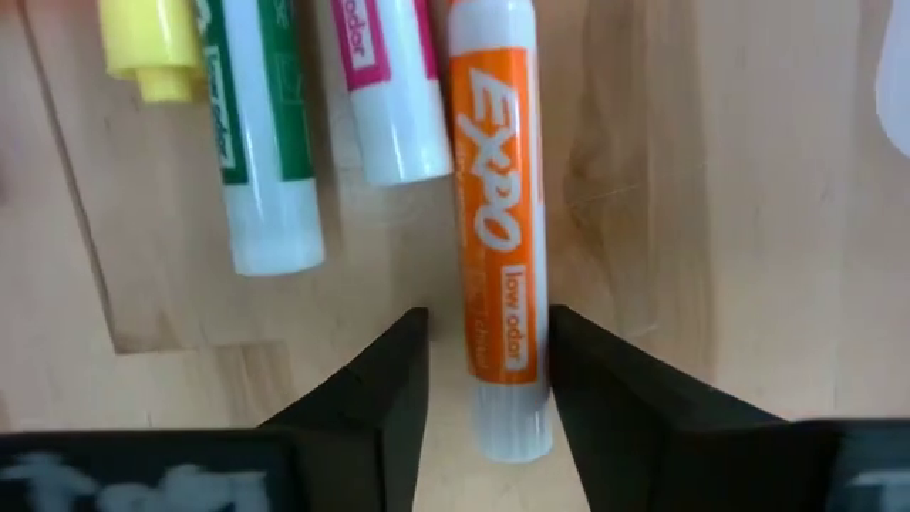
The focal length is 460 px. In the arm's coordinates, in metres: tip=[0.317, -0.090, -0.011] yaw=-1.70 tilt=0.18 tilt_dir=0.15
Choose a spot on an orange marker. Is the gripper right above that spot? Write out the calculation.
Orange marker: pixel (496, 214)
Spot straight below the gripper: (495, 331)
Gap right in the image ≈ -0.001 m
Gap up in the image ≈ 0.030 m
Image right, in the arm's axes = (cos(yaw), sin(yaw)) = (cos(-1.70), sin(-1.70)) = (-0.129, -0.992)
Image up, in the arm's axes = (-sin(yaw), cos(yaw)) = (0.992, -0.129)
Move = gap right · image right + gap up · image up = -0.001 · (-0.129, -0.992) + 0.030 · (0.992, -0.129) = (0.030, -0.003) m
Goal = tip + move = (0.317, -0.090) + (0.030, -0.003) = (0.347, -0.093) m
Distance to move = √(0.030² + (-0.003)²) = 0.030 m
Lined up (within 0.02 m)? 0.030 ≥ 0.02, so no
